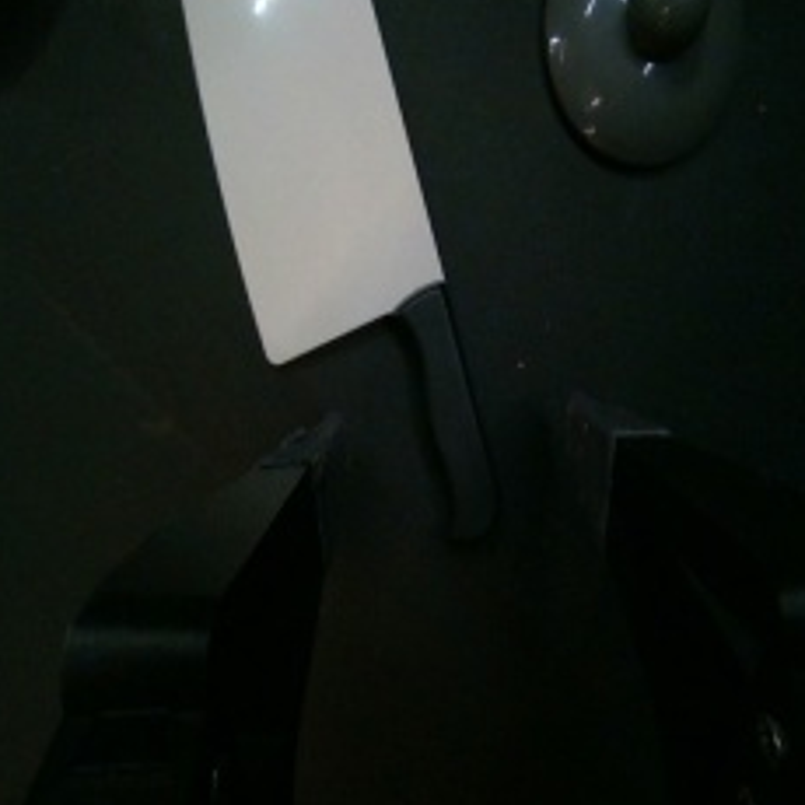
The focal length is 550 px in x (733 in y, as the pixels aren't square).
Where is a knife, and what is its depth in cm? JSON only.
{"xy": [348, 208], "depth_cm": 15.5}
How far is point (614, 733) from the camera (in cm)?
16.2
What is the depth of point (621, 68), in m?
0.145
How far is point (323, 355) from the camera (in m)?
0.158
